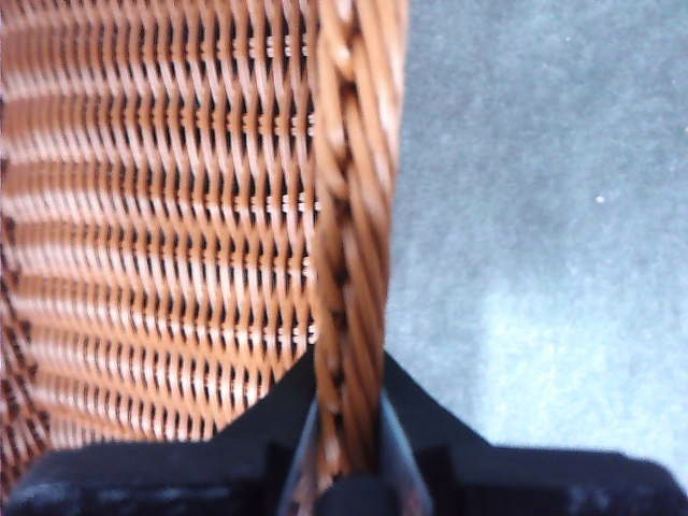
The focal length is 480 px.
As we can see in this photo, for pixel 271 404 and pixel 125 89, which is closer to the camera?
pixel 271 404

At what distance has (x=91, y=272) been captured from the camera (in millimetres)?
169

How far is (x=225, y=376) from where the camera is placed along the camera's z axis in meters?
0.16

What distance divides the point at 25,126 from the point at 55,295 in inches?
2.34

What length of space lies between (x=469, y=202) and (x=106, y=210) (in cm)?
11.8

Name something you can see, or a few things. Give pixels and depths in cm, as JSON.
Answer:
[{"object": "basket", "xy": [349, 161], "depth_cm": 8.6}]

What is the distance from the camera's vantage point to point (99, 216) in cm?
16.4

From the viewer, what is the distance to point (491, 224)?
14.5 centimetres

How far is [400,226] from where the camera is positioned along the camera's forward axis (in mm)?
152

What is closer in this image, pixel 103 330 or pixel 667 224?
pixel 667 224

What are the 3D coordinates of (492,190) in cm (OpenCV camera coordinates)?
(4.1, -1.9, 14.2)

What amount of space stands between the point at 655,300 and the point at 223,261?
5.06 inches

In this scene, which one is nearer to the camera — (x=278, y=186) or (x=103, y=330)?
(x=278, y=186)

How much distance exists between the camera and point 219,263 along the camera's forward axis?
0.512 feet

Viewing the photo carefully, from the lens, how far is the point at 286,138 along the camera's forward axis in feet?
0.47

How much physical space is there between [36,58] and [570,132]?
0.17 m

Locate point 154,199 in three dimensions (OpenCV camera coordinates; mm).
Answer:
(-64, -18, 157)

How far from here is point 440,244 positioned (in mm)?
150
